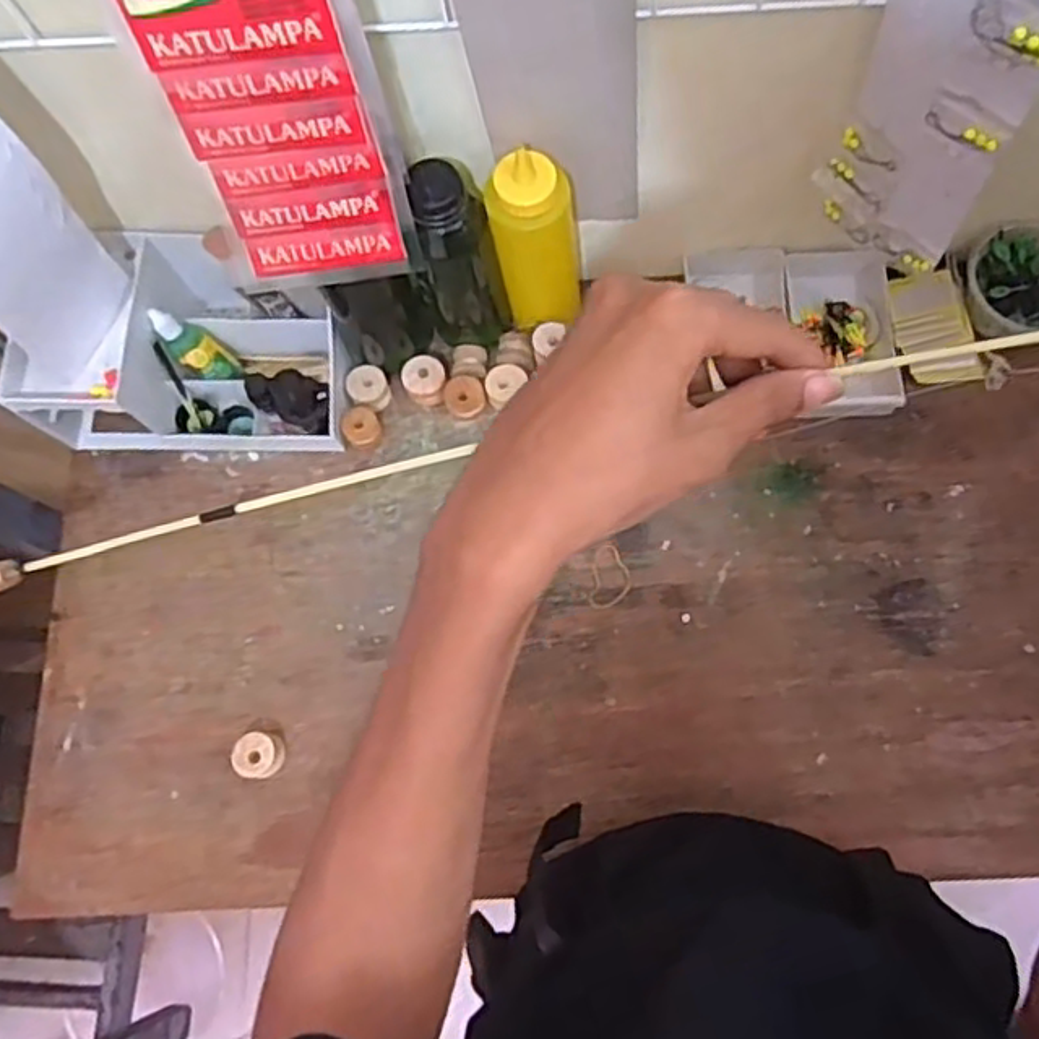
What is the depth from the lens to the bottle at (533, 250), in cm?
66.8
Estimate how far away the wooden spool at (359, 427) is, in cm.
74.9
